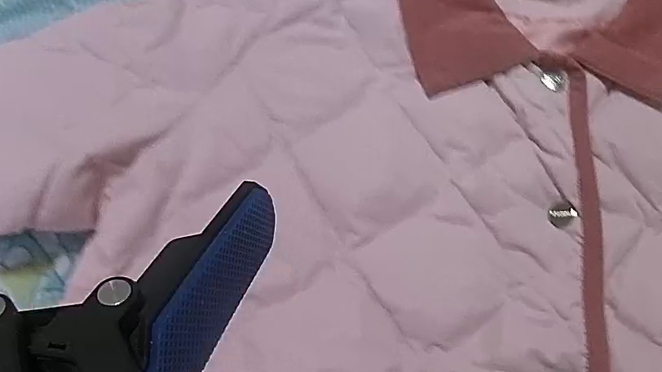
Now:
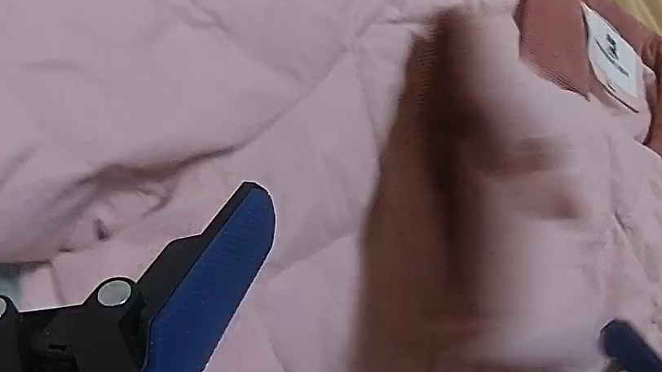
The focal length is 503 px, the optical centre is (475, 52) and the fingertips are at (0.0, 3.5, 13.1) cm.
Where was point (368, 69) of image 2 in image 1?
[254, 69]
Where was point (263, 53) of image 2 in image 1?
[180, 85]
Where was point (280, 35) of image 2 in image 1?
[189, 72]
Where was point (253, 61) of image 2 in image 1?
[174, 92]
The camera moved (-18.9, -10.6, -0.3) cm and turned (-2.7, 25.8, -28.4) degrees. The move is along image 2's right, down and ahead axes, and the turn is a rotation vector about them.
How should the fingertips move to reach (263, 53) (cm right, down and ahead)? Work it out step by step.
In image 1: (180, 85)
Lens distortion: too large to triangulate
Depth by eye ≈ 16.9 cm
Right of the camera ≈ -7.6 cm
Down from the camera ≈ 0.0 cm
Offset = (right, down, depth) - fingertips = (-7.6, 0.0, 16.9) - (0.0, 3.5, 13.1) = (-7.6, -3.5, 3.8) cm
Would the fingertips close on that exact spot? no
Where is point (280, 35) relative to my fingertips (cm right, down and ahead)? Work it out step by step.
In image 1: (189, 72)
Lens distortion: too large to triangulate
Depth by eye ≈ 17.8 cm
Right of the camera ≈ -7.3 cm
Down from the camera ≈ -0.6 cm
Offset = (right, down, depth) - fingertips = (-7.3, -0.6, 17.8) - (0.0, 3.5, 13.1) = (-7.3, -4.1, 4.7) cm
Would the fingertips close on that exact spot? no
